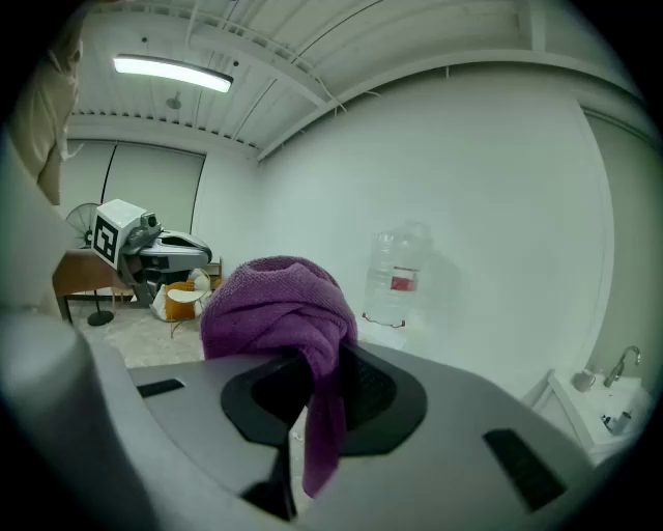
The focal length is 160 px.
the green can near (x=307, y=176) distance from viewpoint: no green can in view
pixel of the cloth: (x=279, y=312)
